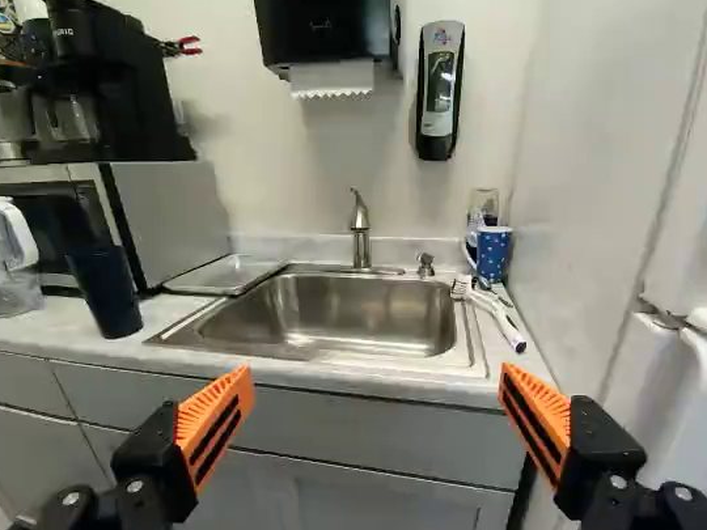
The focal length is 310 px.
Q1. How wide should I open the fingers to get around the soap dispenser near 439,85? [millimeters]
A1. 105

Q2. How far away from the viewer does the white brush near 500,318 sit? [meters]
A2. 0.606

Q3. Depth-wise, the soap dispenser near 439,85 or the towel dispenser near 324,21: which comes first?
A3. towel dispenser

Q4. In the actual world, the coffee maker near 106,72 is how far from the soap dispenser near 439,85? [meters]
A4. 0.776

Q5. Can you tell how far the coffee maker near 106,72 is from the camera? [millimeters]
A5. 701

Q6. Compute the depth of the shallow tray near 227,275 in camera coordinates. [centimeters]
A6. 96.8

